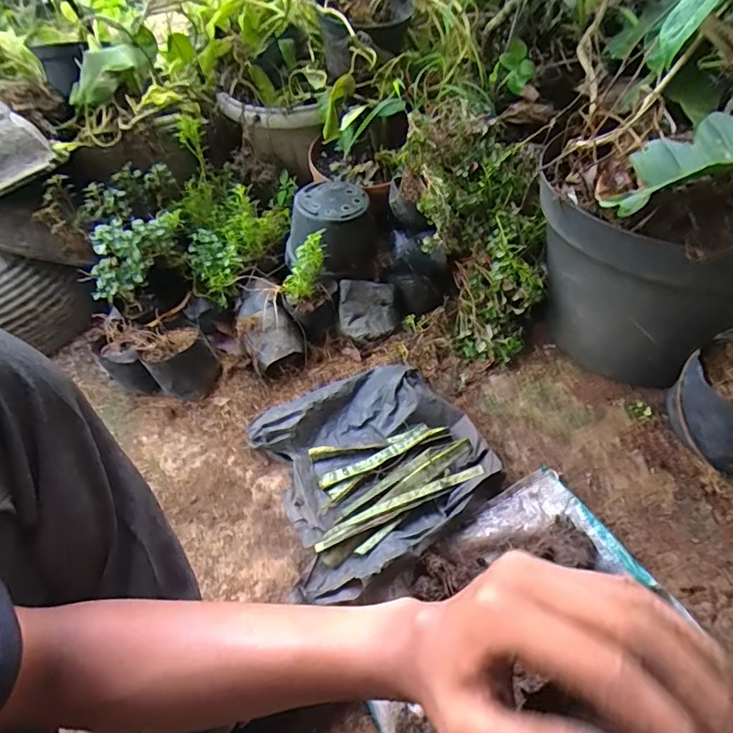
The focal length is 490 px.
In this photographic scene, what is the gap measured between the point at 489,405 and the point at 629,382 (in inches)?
8.22

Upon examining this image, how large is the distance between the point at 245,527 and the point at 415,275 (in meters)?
0.491

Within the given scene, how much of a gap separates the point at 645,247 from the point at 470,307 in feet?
1.079

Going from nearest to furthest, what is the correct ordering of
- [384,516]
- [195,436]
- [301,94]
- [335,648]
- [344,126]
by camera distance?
1. [335,648]
2. [384,516]
3. [195,436]
4. [344,126]
5. [301,94]

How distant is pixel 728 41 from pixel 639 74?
123 mm

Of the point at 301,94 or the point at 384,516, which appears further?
the point at 301,94

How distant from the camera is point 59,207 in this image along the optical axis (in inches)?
34.28

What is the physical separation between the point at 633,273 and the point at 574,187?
0.149m

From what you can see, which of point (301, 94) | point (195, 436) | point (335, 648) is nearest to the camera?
point (335, 648)

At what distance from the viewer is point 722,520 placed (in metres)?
0.590

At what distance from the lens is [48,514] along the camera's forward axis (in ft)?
1.023

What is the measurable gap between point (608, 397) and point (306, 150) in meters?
0.745

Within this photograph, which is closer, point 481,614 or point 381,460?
point 481,614

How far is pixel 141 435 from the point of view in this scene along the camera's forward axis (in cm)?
79.5

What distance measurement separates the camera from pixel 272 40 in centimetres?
97.8

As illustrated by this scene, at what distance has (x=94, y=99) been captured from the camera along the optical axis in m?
0.882

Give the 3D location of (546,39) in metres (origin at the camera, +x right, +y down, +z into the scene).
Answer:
(0.333, -0.604, 0.904)

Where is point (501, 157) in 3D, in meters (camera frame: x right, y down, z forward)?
(0.201, -0.310, 0.728)

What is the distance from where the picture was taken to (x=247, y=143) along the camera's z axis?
1.003 metres

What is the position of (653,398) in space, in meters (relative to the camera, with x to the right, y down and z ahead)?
(0.418, 0.046, 0.712)

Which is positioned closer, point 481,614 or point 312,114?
point 481,614

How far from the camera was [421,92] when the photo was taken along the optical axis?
2.721 feet

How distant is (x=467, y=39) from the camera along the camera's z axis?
0.837 metres
